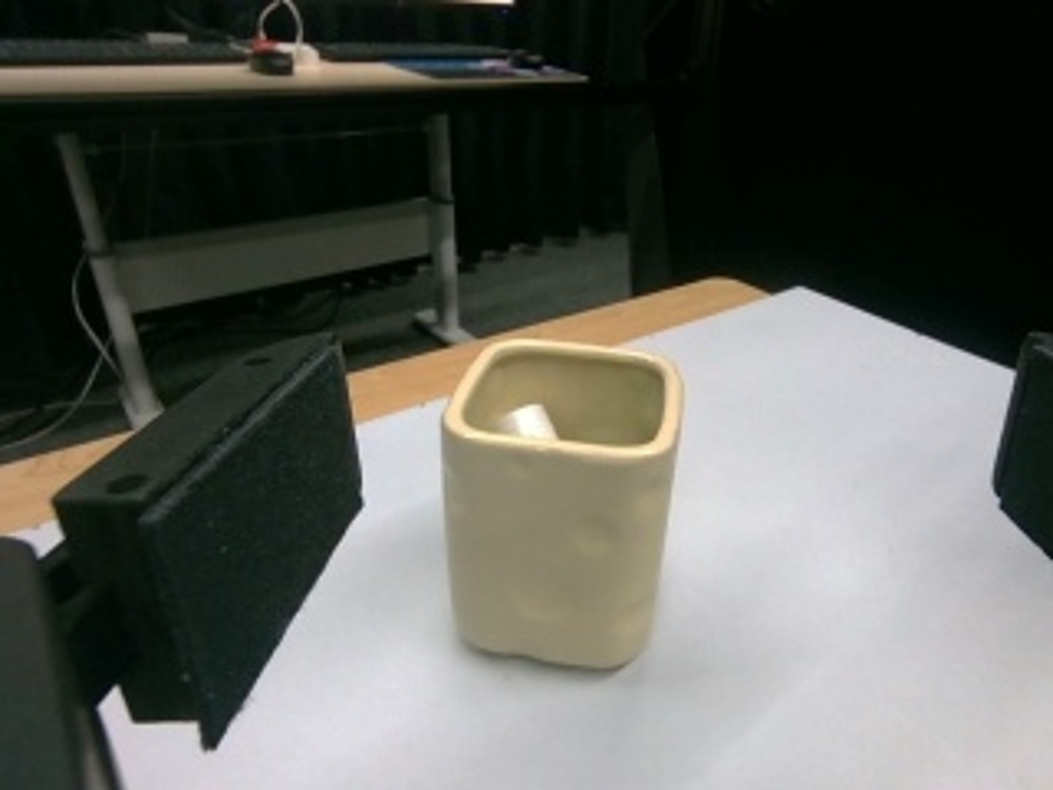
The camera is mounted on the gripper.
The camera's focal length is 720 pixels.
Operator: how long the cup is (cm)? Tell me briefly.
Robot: Approximately 12.6 centimeters.
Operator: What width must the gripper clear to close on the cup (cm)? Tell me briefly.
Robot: About 7.7 centimeters.
